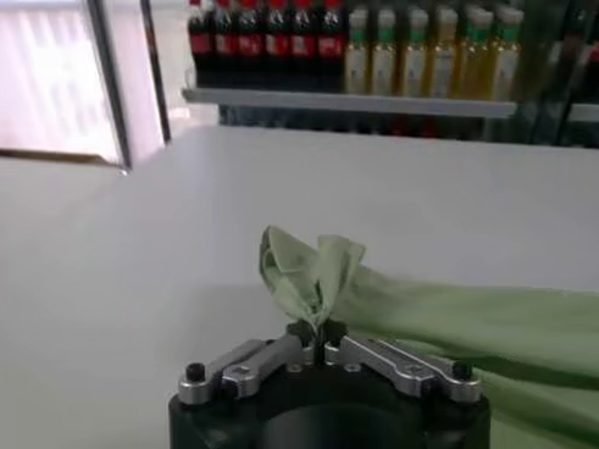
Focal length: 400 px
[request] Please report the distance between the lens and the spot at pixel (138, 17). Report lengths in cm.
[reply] ~169.2 cm.
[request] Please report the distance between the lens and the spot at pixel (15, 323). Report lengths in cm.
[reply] ~27.0 cm.
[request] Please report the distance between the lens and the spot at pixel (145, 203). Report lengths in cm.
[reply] ~41.7 cm.
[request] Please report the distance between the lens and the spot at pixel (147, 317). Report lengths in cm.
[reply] ~27.7 cm.
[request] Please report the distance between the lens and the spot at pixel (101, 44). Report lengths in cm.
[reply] ~174.5 cm.
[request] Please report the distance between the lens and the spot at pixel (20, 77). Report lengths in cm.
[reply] ~194.1 cm.
